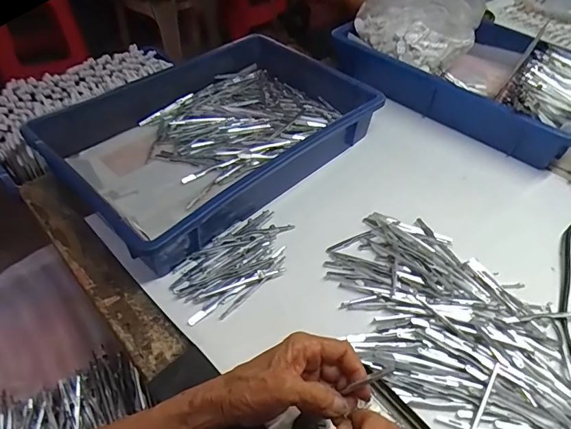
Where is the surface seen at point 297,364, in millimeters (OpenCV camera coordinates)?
(10, 120, 340)

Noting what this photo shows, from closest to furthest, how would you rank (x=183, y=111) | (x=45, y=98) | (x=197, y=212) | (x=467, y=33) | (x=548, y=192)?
1. (x=197, y=212)
2. (x=548, y=192)
3. (x=183, y=111)
4. (x=467, y=33)
5. (x=45, y=98)

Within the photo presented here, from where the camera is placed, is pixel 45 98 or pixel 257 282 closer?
pixel 257 282

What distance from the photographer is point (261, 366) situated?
0.335 metres

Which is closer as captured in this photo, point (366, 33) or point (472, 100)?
point (472, 100)

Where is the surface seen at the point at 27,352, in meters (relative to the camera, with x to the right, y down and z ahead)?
(-0.379, 0.202, 0.620)

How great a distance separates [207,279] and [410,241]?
0.251m

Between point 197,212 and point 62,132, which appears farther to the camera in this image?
point 62,132

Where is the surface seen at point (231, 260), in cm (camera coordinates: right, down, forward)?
(-6.3, 5.4, 49.5)

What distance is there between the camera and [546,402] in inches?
15.72

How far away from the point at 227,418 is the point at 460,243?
1.162 ft

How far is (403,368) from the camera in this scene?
16.32 inches

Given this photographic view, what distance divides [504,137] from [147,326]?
57.9 centimetres

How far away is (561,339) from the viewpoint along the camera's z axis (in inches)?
17.73

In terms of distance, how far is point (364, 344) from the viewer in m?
0.432

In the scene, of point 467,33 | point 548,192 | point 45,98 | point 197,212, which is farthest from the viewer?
point 45,98

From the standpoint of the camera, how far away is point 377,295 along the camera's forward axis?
1.544 ft

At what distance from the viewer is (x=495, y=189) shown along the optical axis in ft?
2.002

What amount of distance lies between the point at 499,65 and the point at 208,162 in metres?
0.648

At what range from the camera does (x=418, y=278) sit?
0.483 meters

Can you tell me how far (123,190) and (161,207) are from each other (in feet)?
0.198

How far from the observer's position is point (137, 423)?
0.329 metres

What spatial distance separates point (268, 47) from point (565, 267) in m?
0.596
